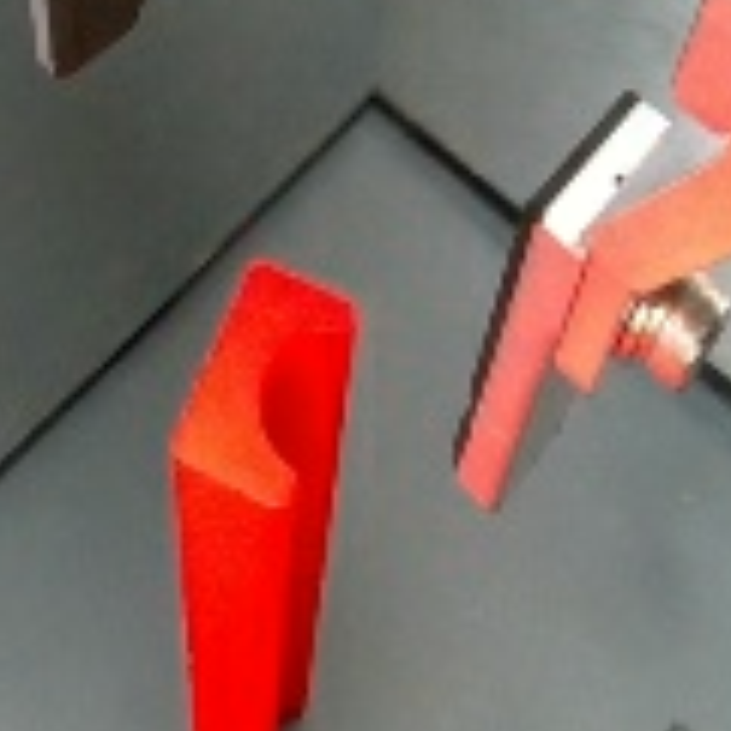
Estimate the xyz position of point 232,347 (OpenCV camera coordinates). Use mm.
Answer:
(-25, -3, 179)

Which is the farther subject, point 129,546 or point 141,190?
point 141,190

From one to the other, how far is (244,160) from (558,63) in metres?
0.13

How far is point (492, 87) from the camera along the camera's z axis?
408 millimetres

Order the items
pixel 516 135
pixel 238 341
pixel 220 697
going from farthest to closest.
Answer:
pixel 516 135 > pixel 220 697 > pixel 238 341

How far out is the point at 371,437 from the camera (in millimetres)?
355

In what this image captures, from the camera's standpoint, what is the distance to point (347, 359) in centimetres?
19.1

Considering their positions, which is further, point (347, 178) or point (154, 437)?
point (347, 178)

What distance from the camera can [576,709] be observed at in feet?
1.04

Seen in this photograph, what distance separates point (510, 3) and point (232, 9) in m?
0.12

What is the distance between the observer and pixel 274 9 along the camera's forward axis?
390mm

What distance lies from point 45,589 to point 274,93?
178mm

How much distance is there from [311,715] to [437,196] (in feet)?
0.60

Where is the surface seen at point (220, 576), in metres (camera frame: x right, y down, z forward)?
(-0.029, 0.032, 0.188)

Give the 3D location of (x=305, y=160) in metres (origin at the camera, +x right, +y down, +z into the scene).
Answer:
(-0.026, -0.065, 0.403)

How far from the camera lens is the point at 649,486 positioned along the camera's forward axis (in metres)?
0.36

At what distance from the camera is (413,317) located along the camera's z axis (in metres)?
0.38

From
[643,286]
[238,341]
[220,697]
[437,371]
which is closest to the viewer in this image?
[643,286]

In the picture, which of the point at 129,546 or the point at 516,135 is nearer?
the point at 129,546

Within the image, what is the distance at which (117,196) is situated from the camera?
0.35m

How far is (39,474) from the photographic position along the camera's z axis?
0.33 metres
